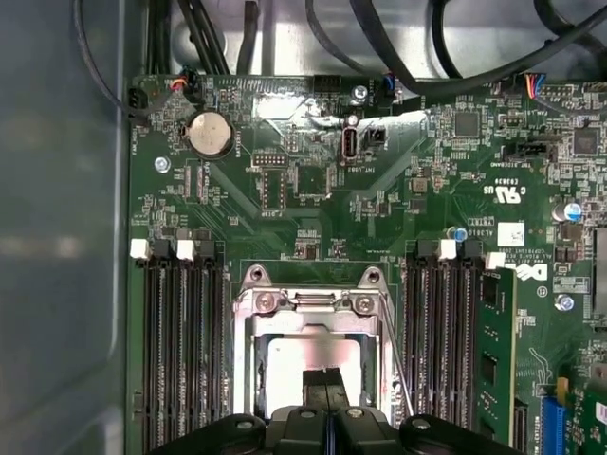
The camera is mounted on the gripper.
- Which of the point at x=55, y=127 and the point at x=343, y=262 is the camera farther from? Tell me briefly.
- The point at x=343, y=262.
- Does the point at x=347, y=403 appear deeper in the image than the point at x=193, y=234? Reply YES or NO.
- NO.
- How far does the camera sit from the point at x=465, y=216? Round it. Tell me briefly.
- Roughly 0.18 metres.
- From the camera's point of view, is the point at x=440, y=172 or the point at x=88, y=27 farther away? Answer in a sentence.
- It would be the point at x=440, y=172.
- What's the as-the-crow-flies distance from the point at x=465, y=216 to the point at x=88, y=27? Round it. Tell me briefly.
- Somewhere around 0.18 metres.
